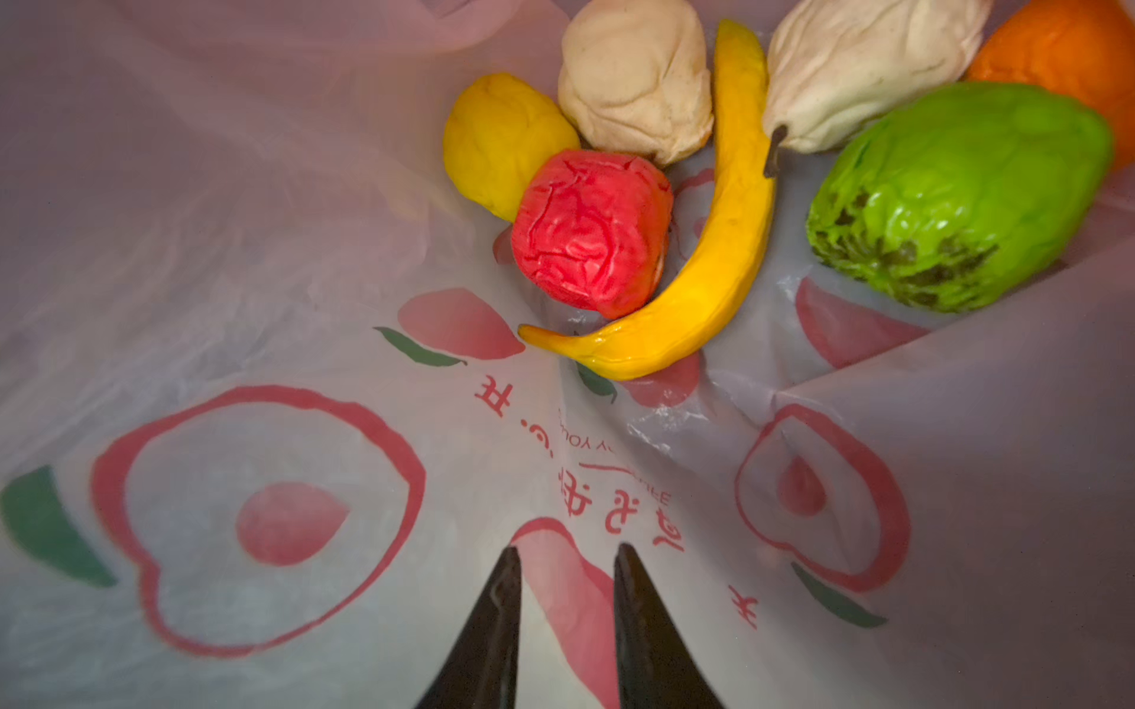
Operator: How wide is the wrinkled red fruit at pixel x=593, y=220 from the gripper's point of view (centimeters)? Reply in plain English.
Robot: Approximately 6.7 centimeters.
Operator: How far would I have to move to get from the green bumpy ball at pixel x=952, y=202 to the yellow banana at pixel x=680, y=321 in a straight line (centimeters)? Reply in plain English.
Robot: roughly 8.7 centimeters
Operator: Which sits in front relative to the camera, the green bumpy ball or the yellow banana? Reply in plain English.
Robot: I'd say the green bumpy ball.
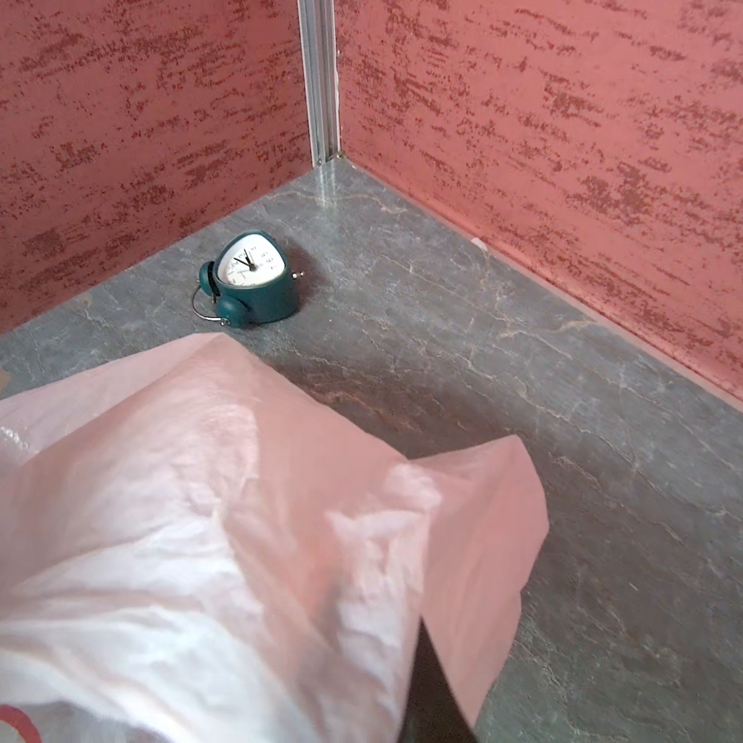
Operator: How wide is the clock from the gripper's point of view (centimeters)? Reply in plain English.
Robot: Approximately 10.2 centimeters.
